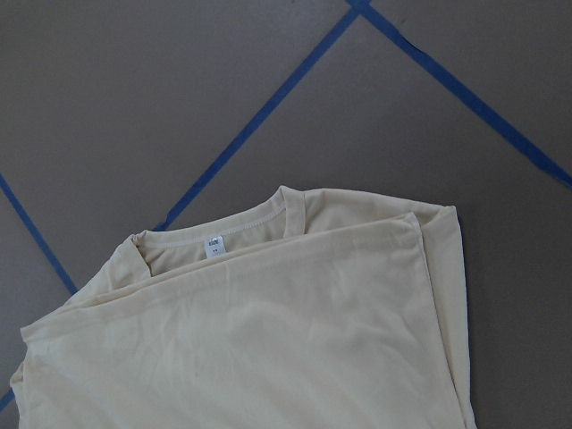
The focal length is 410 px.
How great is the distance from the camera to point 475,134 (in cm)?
30.9

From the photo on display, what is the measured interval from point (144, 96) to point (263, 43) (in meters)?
0.134

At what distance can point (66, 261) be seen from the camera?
433mm

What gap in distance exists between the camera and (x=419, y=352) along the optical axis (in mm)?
312

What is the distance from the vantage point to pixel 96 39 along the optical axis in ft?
1.451

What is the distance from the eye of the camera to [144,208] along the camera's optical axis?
40.4 cm

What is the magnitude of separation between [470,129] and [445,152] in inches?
0.96

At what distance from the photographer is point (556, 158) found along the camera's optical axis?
0.951 feet

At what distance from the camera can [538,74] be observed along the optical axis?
0.975 ft

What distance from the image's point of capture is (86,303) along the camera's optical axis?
410 mm

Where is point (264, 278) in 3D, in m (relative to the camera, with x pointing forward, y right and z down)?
(0.358, -0.019, 0.057)

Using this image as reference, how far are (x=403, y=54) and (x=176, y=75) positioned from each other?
214 millimetres

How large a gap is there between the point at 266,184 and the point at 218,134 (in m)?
0.069

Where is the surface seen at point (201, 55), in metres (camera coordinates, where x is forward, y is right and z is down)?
(0.395, -0.082, -0.151)

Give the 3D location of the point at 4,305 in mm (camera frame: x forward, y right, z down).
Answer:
(460, -315, 103)

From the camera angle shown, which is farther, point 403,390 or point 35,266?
point 35,266

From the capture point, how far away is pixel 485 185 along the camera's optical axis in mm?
304

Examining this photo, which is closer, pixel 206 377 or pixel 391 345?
pixel 391 345

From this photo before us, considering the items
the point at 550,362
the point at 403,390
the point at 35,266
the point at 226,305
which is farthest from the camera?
the point at 35,266

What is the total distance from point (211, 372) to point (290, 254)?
0.418ft

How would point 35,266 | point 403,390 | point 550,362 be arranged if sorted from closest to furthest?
point 550,362 → point 403,390 → point 35,266

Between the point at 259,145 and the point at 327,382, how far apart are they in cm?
20.9
